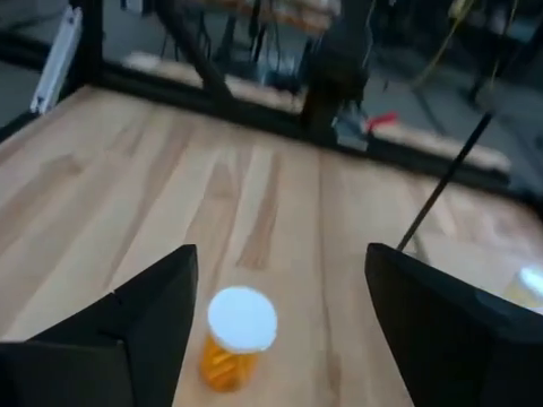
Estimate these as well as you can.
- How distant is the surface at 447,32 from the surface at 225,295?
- 4092 millimetres
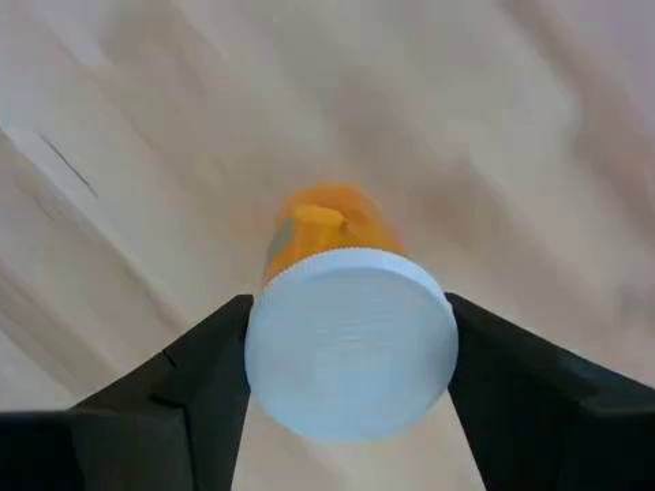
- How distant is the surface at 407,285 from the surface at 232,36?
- 138 millimetres
